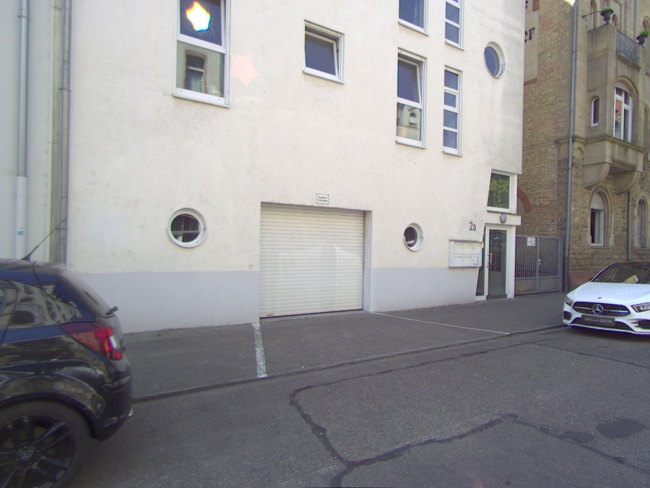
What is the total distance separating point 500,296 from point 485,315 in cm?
325

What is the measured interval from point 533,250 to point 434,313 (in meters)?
6.24

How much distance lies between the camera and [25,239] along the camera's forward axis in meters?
6.17

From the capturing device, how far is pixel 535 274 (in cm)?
1321

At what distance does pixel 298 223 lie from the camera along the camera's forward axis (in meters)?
8.73

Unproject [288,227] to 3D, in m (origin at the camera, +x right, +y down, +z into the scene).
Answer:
(-0.78, -0.33, 8.60)

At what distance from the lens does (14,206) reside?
6.00 meters

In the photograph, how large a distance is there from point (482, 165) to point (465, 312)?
175 inches

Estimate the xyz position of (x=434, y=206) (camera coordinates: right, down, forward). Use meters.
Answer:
(2.88, -0.94, 10.34)

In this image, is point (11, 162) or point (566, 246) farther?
point (566, 246)

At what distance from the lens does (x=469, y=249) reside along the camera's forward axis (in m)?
10.9

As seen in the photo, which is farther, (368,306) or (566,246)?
(566,246)

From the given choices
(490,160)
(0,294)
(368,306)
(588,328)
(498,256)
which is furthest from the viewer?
(498,256)

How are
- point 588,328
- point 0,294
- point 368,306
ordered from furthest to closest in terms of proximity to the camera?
point 368,306 → point 588,328 → point 0,294

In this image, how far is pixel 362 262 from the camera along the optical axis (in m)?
9.55

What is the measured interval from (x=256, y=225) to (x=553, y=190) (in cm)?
1173

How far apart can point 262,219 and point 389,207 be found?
123 inches

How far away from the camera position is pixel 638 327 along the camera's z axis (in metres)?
6.76

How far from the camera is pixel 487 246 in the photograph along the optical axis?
42.7 ft

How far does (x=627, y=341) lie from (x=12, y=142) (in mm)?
10160

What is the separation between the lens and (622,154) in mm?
14237

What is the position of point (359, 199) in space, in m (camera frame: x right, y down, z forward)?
(0.80, -0.99, 9.13)

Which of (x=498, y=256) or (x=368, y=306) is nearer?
(x=368, y=306)
